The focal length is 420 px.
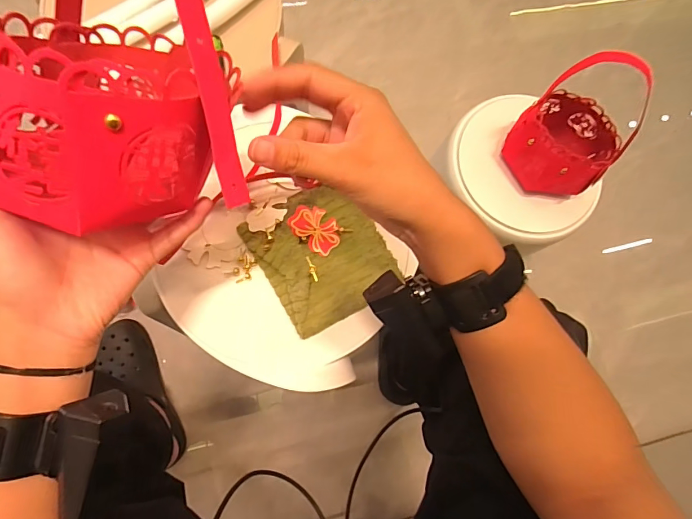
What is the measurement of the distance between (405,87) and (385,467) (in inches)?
31.09

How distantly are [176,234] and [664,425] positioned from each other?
121.9 centimetres

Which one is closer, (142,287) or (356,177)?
(356,177)

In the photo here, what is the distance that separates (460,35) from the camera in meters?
1.02

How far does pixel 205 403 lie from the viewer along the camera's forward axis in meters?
0.77

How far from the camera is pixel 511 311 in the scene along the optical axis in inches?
10.75

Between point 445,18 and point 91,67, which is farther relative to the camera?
point 445,18

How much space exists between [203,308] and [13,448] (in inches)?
7.05

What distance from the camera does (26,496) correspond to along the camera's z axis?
0.24 metres

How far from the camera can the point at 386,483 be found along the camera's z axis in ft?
2.55

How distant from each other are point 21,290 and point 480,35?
1.10 metres

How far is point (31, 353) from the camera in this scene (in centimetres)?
23.0

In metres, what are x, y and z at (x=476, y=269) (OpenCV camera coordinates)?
(0.082, 0.007, 0.270)

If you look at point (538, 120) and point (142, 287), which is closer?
point (142, 287)

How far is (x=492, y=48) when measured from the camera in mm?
1024

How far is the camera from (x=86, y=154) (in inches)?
7.39

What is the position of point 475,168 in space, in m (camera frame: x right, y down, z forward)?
(0.233, -0.165, 0.776)

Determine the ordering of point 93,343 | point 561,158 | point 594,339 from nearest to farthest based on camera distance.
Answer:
point 93,343 → point 561,158 → point 594,339

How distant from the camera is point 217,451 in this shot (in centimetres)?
74.6

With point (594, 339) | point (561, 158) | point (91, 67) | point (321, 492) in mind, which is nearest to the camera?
point (91, 67)

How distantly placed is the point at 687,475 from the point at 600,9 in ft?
3.62

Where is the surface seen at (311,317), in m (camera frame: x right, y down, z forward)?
(-0.032, 0.053, 0.384)

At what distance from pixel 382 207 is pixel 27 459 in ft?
0.81
